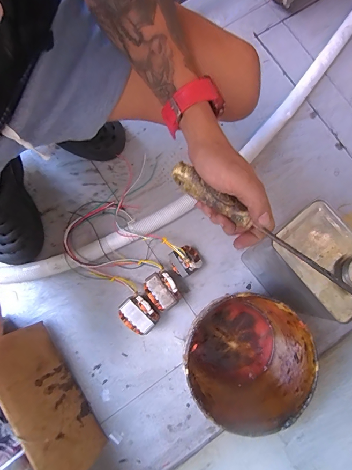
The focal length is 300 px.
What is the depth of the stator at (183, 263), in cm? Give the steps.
Edge pixels: (171, 267), (199, 254)
Real size ≈ 6.4 cm
Size in pixels = √((199 − 171)² + (267 − 254)²) = 31 px
Distance from the camera = focal length × real size / size in pixels = 300 × 6.4 / 31 = 61.9 cm
